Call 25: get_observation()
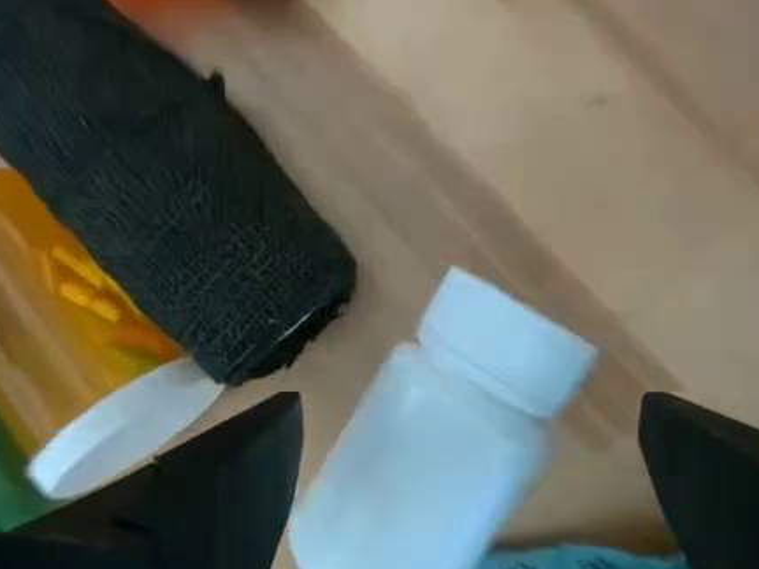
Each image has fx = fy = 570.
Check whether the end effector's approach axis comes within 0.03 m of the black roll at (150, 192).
no
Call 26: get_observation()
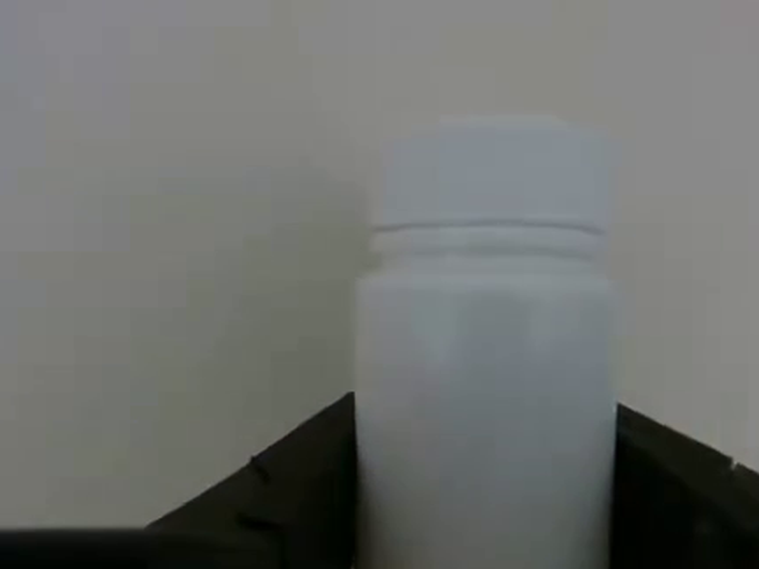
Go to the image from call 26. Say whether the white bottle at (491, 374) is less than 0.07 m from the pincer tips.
yes
